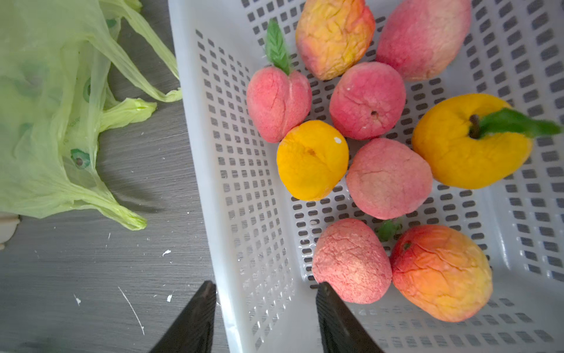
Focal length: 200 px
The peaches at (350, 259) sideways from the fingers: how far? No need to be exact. 6 centimetres to the right, more or less.
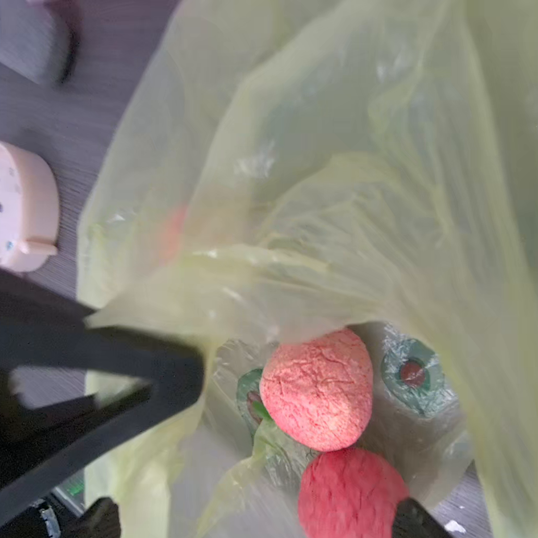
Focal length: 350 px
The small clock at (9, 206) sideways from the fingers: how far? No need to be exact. 26 centimetres to the left, more or less.
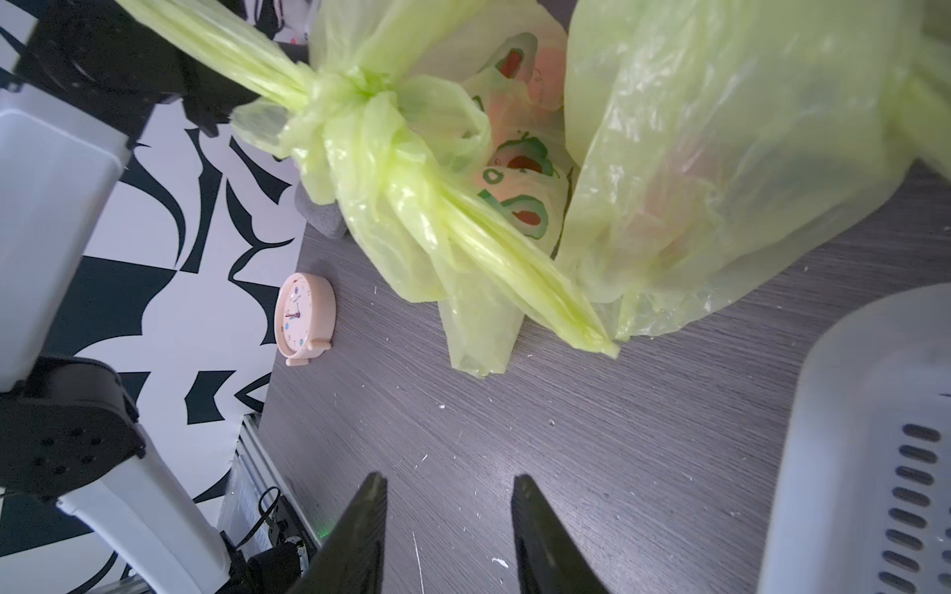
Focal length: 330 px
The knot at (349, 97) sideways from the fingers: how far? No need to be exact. 4 centimetres to the left, more or less.
